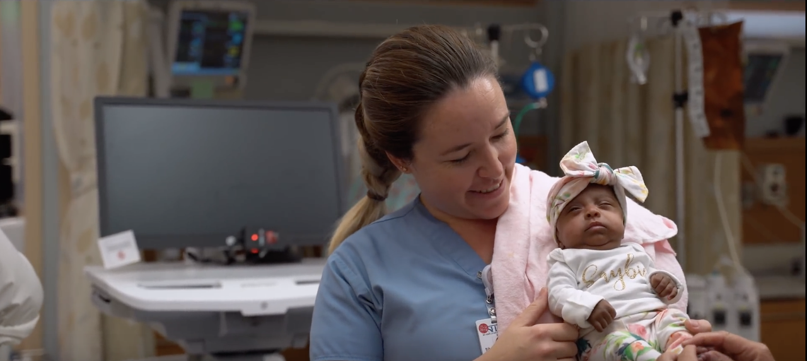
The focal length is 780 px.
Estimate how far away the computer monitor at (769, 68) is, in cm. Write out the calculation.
Opposite edges: (761, 40), (761, 103)
Actual size: about 32.1 cm
Size in pixels = 103 - 40 = 63 px
Distance from the camera = focal length * actual size / size in pixels = 780 * 32.1 / 63 = 397.4 cm
